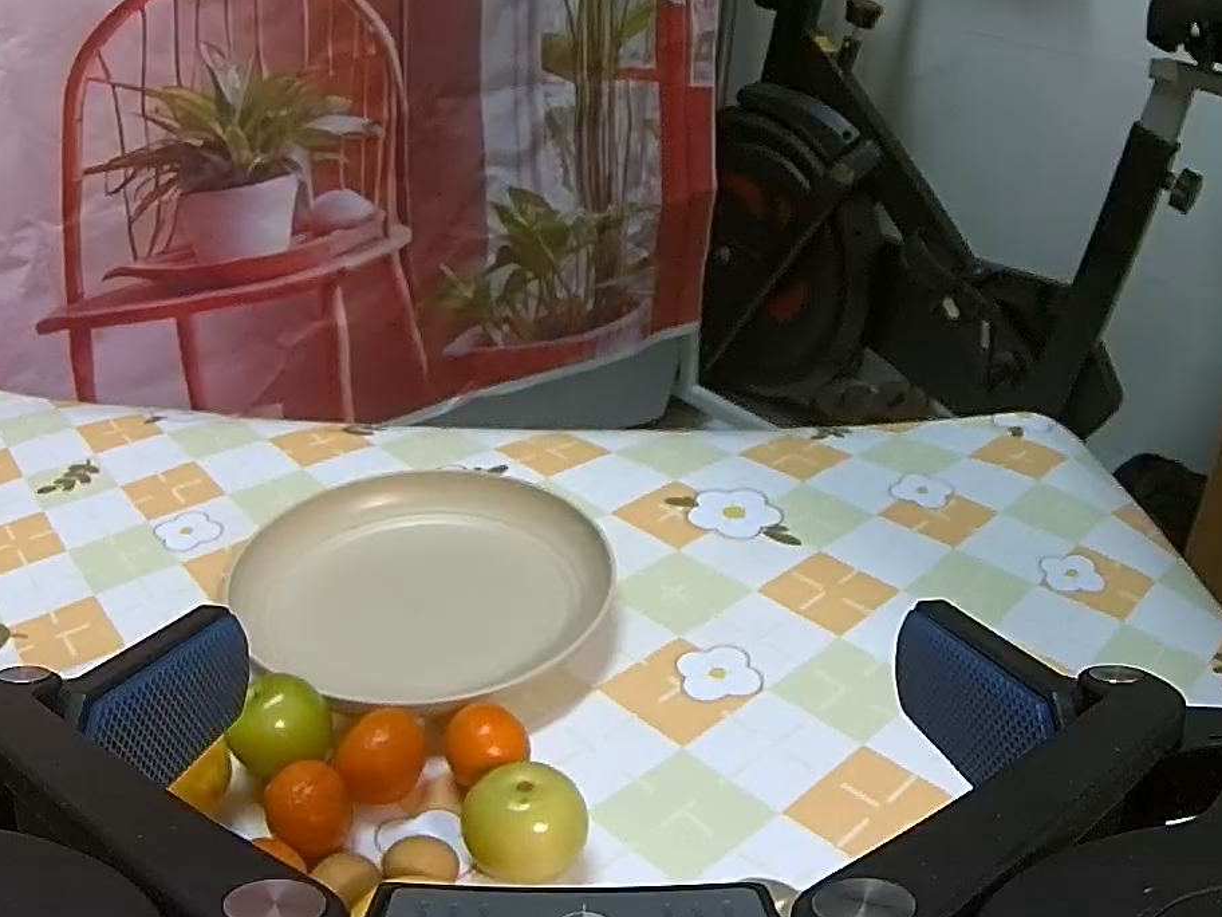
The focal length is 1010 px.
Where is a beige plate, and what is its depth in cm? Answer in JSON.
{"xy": [442, 586], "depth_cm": 51.8}
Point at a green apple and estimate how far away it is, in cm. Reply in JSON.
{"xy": [524, 815], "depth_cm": 34.0}
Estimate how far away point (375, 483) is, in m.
0.57
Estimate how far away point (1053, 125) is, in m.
1.38
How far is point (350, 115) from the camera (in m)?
1.11
